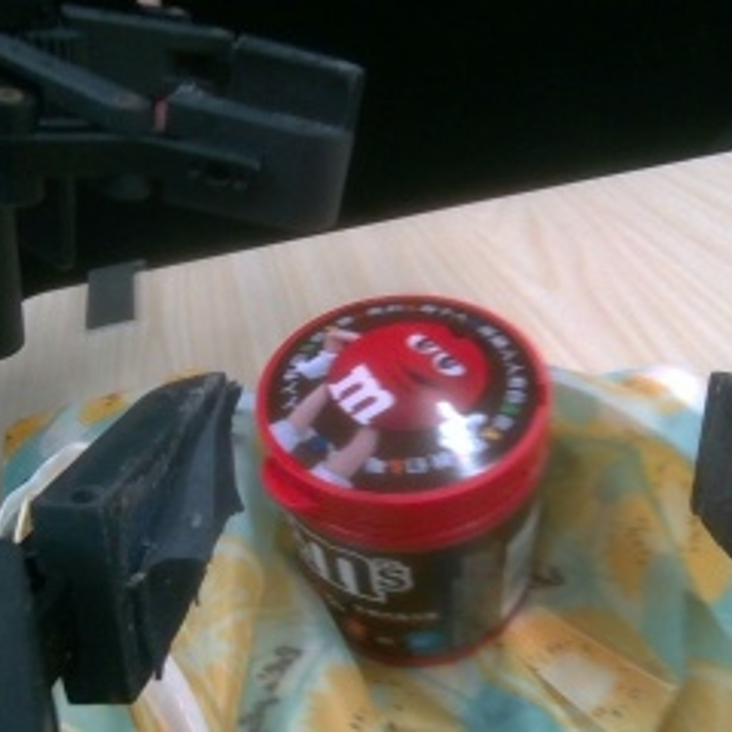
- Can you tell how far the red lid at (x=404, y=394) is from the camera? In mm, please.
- ~138mm.
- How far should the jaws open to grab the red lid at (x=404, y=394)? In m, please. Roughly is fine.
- ~0.06m.
